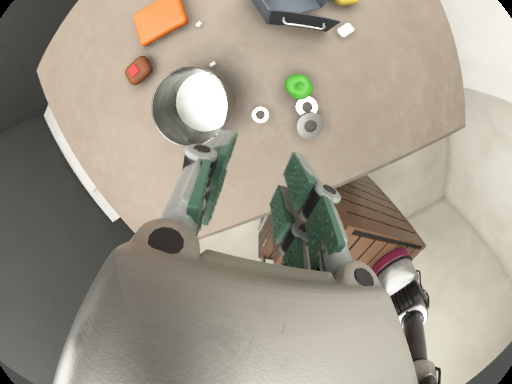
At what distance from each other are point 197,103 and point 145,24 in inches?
10.17

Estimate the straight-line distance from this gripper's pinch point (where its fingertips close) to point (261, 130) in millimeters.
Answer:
334

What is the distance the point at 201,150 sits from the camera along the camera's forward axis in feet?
0.27

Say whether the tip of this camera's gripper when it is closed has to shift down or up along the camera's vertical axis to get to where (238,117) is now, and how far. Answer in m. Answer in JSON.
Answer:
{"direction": "up", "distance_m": 0.169}

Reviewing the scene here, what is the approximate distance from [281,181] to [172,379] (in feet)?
1.64

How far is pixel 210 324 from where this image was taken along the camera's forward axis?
0.02 metres

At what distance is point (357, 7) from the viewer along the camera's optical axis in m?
0.24

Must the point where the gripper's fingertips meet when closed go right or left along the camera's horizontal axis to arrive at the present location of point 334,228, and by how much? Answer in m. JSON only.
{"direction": "right", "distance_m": 0.031}

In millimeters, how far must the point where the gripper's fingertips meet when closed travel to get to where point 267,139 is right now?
339

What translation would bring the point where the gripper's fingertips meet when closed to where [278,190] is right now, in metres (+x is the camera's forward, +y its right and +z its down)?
(0.016, 0.019, 0.005)

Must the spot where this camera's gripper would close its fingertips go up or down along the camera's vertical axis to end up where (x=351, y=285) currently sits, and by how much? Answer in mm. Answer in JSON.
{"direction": "down", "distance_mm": 32}

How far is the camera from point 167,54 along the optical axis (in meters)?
0.32

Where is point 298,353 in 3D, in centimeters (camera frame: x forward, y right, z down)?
(2.3, 0.7, 2.8)

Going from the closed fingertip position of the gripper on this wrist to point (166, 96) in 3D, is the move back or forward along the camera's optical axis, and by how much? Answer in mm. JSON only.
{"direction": "forward", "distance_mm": 195}

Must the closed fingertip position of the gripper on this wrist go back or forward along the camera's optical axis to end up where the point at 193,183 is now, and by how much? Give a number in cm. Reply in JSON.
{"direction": "back", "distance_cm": 6.8}

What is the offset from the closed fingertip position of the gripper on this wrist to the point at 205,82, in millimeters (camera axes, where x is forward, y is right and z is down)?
(234, -114, -242)

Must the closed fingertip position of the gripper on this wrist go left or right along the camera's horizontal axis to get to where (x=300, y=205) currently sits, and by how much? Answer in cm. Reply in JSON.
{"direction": "right", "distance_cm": 2.6}

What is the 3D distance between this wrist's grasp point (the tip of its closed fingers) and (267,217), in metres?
1.21

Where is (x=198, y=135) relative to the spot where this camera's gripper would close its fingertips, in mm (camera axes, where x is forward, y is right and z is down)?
(261, -128, -120)

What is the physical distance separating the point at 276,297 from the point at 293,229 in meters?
0.08
